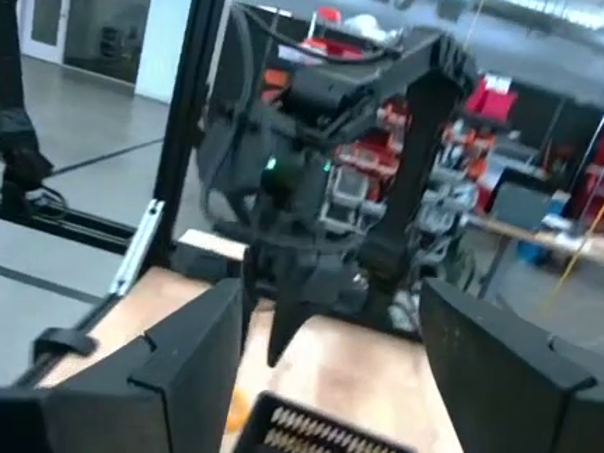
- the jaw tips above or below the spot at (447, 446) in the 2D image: above
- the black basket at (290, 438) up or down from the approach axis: down
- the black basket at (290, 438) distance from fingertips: 14.9 inches
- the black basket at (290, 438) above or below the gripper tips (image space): below
